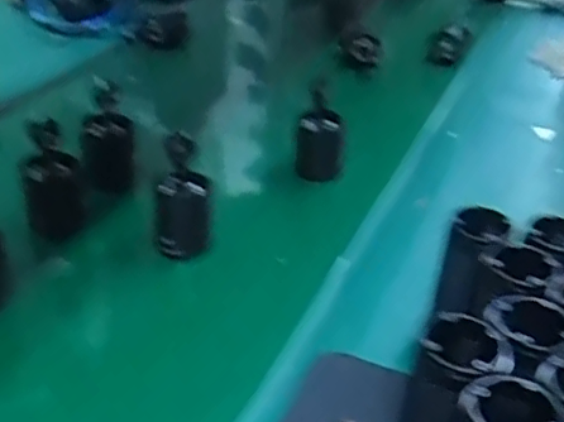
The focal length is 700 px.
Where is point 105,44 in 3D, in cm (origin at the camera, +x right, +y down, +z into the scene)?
(-29.7, -28.0, 120.0)

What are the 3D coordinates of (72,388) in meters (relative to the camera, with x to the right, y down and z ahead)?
(-0.227, 0.193, 0.762)

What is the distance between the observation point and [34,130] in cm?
66.7

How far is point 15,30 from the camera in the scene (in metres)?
1.387

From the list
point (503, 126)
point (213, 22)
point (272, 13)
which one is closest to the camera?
point (503, 126)

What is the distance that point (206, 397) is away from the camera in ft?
2.428

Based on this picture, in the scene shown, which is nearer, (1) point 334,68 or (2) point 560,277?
(2) point 560,277

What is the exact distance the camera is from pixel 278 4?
1823 mm

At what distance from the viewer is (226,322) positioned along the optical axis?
28.46 inches

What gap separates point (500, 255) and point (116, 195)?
17.88 inches

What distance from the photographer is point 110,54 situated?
3.947ft

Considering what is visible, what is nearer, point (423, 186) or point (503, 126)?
point (423, 186)

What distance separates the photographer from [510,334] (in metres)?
0.424

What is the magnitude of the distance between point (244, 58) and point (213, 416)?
144.6 centimetres

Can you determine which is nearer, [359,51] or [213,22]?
[359,51]

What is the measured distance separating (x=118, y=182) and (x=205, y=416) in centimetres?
27.7

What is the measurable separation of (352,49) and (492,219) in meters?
0.653

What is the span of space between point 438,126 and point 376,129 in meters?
0.236

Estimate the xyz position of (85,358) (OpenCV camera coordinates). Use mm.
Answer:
(-212, 159, 757)

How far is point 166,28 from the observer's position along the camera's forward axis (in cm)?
117.6

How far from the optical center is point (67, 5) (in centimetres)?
125.5

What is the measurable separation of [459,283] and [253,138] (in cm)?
172.4

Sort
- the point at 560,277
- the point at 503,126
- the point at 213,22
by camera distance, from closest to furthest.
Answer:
the point at 560,277
the point at 503,126
the point at 213,22
